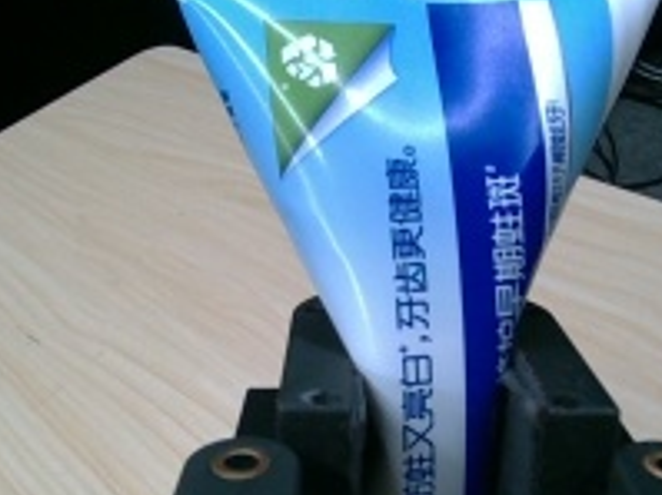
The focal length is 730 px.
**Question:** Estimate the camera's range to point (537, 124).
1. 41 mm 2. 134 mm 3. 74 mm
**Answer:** 3

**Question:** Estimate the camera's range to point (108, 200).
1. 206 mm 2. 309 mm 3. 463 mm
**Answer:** 3

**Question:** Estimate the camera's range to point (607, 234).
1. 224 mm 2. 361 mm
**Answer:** 2

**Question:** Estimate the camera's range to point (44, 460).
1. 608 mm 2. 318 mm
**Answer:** 2

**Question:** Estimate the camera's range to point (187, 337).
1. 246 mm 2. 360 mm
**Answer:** 2

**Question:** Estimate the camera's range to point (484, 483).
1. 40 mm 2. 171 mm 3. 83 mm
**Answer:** 3

